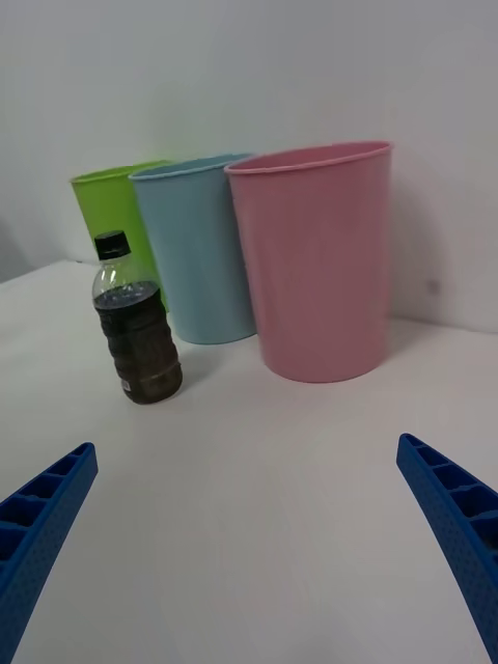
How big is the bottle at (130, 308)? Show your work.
Real size ≈ 18.2 cm
Edge pixels: (105, 234), (162, 399)
Size in pixels = √((162 - 105)² + (399 - 234)²) = 175 px
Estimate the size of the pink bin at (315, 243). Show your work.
Real size ≈ 26.5 cm
Edge pixels: (307, 148), (338, 379)
Size in pixels = √((338 - 307)² + (379 - 148)²) = 233 px
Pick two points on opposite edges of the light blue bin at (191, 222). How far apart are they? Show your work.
Real size ≈ 26.4 cm
Edge pixels: (187, 162), (220, 342)
Size in pixels = √((220 - 187)² + (342 - 162)²) = 183 px
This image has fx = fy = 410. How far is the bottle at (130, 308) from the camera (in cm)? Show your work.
Distance = focal length · real size / size in pixels = 410 · 18.2 / 175 = 42.6 cm
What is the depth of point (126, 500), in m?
0.34
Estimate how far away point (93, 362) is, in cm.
56.0
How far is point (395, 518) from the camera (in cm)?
28.6
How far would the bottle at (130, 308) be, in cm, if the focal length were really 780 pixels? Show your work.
Distance = focal length · real size / size in pixels = 780 · 18.2 / 175 = 81.1 cm
